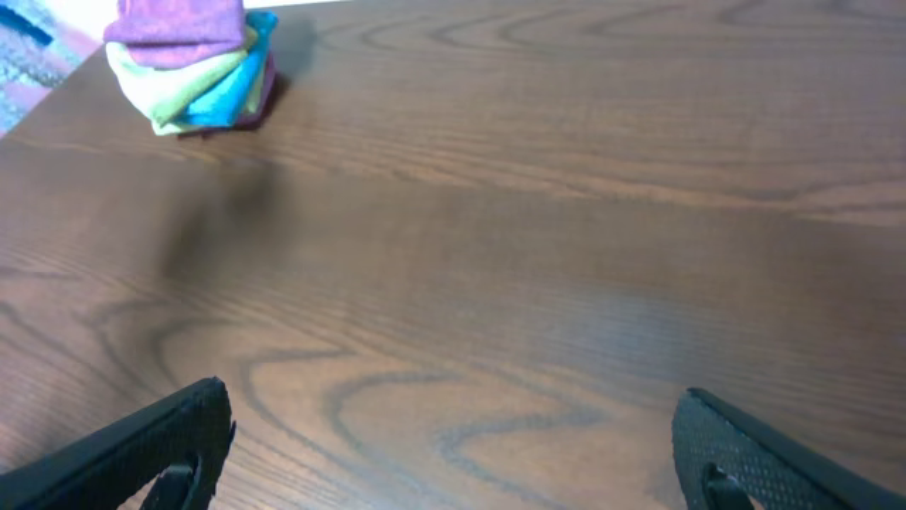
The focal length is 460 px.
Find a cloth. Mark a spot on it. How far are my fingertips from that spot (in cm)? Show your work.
Where the fingertips would meet: pixel (447, 421), depth ≈ 9.5 cm
Cloth: pixel (174, 33), depth ≈ 51.8 cm
Forward = object depth - fingertip depth = 51.8 - 9.5 = 42.3 cm
Right of the fingertips ≈ -31.2 cm
Down from the fingertips ≈ -28.5 cm
Straight-line distance = √(forward² + right² + down²) = √(42.3² + (-31.2)² + (-28.5)²) = 59.8 cm
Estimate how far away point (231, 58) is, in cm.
54.2
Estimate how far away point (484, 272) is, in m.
0.38
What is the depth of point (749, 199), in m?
0.36
